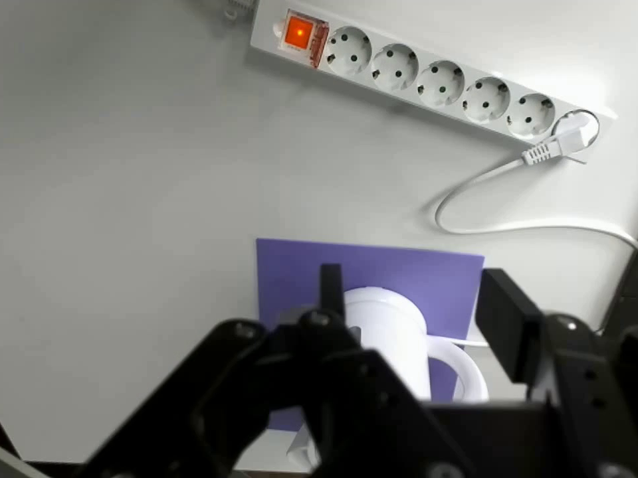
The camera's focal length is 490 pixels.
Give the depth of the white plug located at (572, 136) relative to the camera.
416 mm
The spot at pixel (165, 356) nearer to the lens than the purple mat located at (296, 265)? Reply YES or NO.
NO
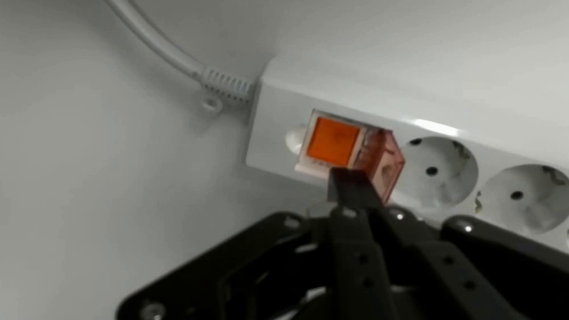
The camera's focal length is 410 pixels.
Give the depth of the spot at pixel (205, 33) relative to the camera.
214 mm
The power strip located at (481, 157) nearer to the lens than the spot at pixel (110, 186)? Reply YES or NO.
YES
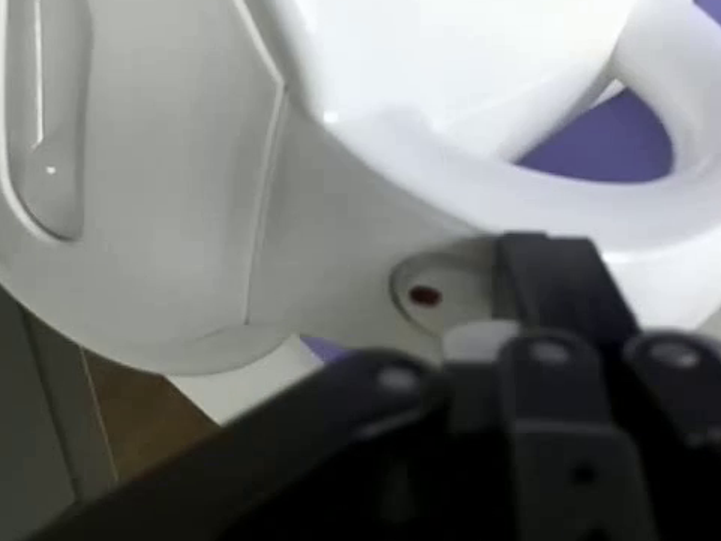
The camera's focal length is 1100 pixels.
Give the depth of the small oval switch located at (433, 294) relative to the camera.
176 mm
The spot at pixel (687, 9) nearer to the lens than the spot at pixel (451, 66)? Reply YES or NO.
NO
